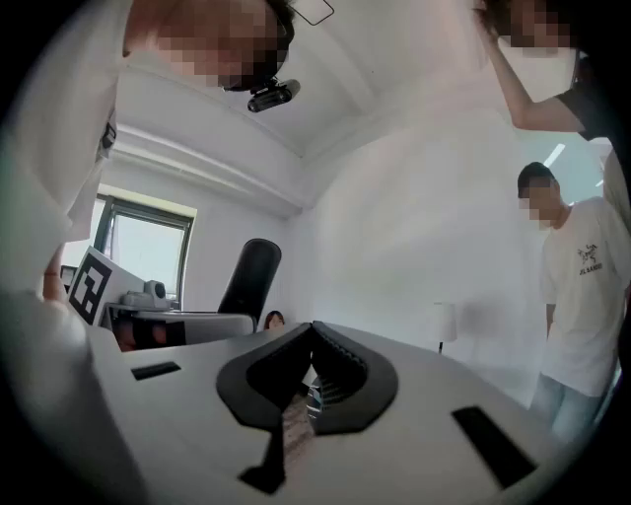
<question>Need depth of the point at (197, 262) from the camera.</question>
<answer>119.8 cm.</answer>
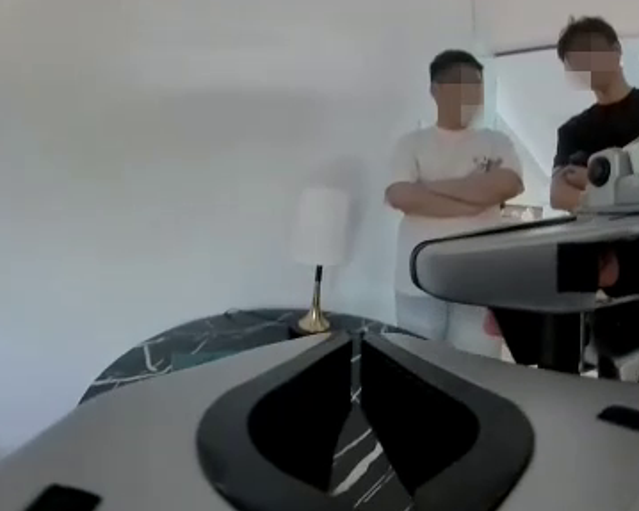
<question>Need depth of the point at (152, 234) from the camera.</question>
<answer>62.0 cm.</answer>
